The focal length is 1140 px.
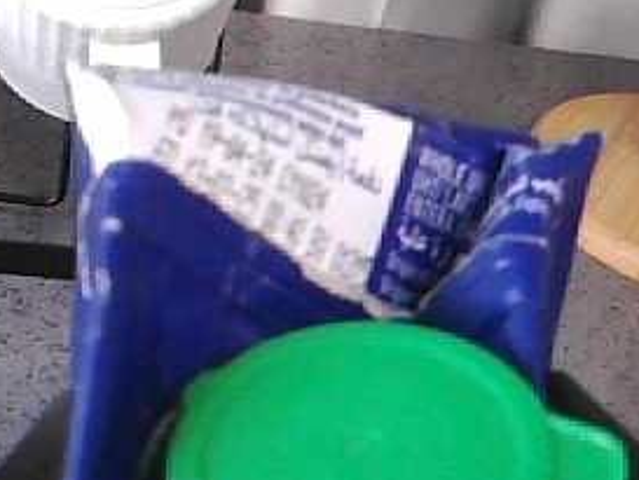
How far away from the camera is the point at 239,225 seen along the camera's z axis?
9.4 centimetres

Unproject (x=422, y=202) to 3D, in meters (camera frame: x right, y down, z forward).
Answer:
(0.009, -0.003, 0.099)

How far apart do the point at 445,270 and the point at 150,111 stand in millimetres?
29

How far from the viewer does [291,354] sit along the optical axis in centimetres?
8.9

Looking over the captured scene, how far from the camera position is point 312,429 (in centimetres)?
8.5

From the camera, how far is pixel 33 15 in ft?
0.942

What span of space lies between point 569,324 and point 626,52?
22.2cm

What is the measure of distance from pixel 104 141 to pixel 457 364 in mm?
33

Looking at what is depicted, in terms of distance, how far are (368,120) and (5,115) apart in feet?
1.249

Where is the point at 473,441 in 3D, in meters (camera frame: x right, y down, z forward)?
(0.011, 0.014, 0.084)

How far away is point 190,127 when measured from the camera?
3.70 inches

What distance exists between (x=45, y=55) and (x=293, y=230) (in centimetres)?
23.1

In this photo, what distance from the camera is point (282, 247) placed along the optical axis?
0.096m

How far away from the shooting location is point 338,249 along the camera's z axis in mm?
98

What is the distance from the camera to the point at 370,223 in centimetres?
9.8

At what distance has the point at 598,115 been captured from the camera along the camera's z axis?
1.667ft

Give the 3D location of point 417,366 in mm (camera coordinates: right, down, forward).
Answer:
(7, 10, 88)
